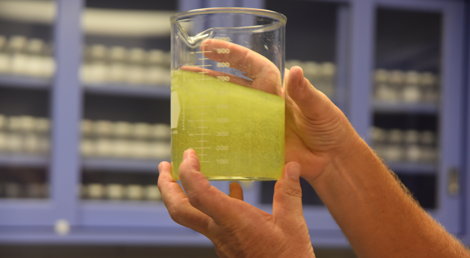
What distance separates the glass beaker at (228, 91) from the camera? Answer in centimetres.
48.8

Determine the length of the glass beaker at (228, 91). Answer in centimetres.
14.7

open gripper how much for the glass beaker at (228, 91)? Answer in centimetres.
9.6

